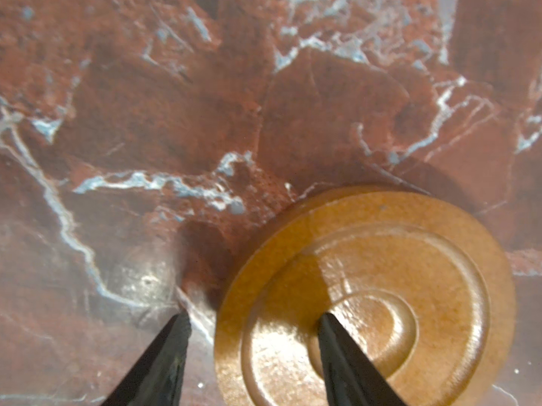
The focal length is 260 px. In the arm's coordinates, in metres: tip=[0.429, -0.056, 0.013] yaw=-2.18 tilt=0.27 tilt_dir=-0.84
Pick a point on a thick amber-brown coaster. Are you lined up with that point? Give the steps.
Thick amber-brown coaster: at (421, 271)
Where the gripper would land: (250, 330)
Error right in the picture ~ 0.058 m
Error up in the picture ~ 0.023 m
Picture right, in the arm's axes = (cos(yaw), sin(yaw)) = (cos(-2.18), sin(-2.18)) = (-0.572, -0.820)
Picture up, in the arm's axes = (-sin(yaw), cos(yaw)) = (0.820, -0.572)
Move = error right * picture right + error up * picture up = 0.058 * (-0.572, -0.820) + 0.023 * (0.820, -0.572) = (-0.014, -0.061) m
Goal = tip + move = (0.429, -0.056) + (-0.014, -0.061) = (0.415, -0.117) m
Distance to move = sqrt((-0.014)**2 + (-0.061)**2) = 0.063 m
Lined up (within 0.02 m)? 0.063 >= 0.02, so no
